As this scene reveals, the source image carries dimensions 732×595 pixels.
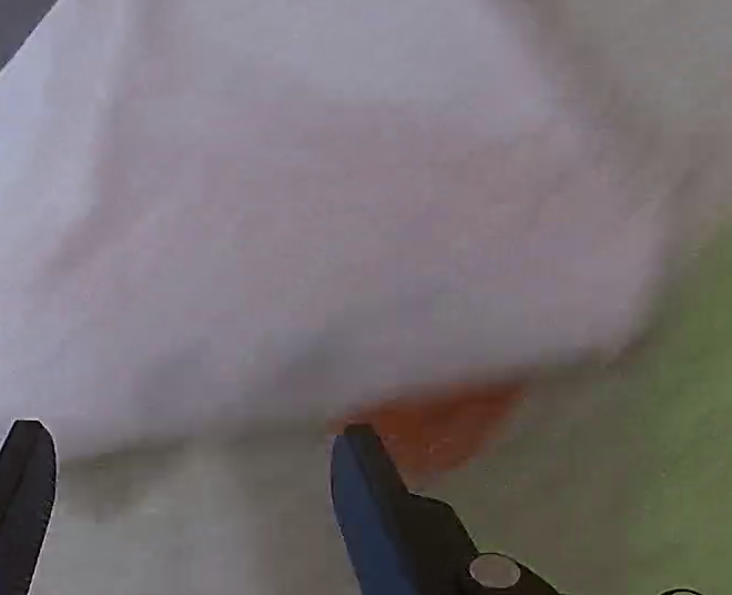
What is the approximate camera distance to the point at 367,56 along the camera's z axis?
0.607 feet

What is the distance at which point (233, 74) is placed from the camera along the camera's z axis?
20.7 cm

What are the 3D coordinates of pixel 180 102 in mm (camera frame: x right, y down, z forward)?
(-61, -65, 215)

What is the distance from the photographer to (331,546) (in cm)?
15.7

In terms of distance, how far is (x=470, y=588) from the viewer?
7.9 centimetres

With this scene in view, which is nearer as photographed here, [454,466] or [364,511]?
[364,511]

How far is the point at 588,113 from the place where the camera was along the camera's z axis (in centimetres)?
15.5

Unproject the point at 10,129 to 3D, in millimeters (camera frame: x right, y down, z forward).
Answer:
(-152, -74, 261)

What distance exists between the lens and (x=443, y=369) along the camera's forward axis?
156 mm

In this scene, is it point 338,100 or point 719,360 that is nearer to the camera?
point 719,360

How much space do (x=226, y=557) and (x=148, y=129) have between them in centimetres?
14.2

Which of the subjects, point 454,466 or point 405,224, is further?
point 405,224

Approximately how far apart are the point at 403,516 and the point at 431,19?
135 mm

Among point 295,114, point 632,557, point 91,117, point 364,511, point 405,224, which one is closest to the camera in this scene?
point 364,511

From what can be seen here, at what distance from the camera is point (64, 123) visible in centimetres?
24.0

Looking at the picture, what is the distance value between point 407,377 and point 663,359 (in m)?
0.06

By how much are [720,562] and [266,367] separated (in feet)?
0.40

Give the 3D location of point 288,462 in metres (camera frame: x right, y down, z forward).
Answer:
(-0.018, 0.041, 0.168)

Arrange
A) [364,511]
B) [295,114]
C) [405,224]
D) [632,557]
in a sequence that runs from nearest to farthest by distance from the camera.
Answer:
[364,511] < [632,557] < [405,224] < [295,114]

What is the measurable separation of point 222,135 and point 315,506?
11.4cm

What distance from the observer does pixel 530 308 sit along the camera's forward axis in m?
0.15

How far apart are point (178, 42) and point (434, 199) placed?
11.7cm

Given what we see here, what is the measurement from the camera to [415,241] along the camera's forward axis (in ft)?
0.55
